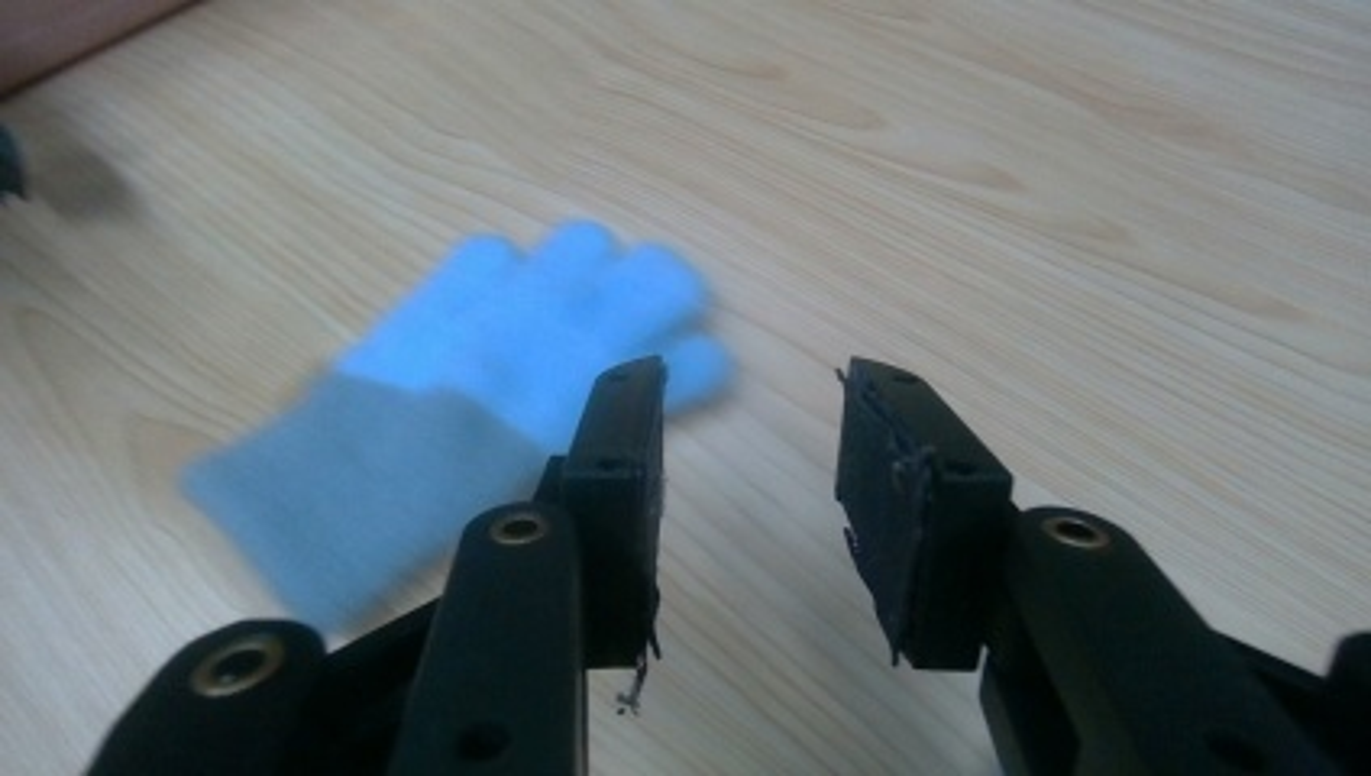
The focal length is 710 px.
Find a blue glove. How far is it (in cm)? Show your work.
Location: (421, 431)
Opposite edges: (237, 538), (681, 260)
Size in pixels = √((681 − 237)² + (538 − 260)²) = 524 px
True size ≈ 12.6 cm
Distance = focal length × true size ÷ size in pixels = 710 × 12.6 ÷ 524 = 17.1 cm
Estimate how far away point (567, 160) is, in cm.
23.5
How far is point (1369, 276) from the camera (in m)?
0.21
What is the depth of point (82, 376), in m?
0.19
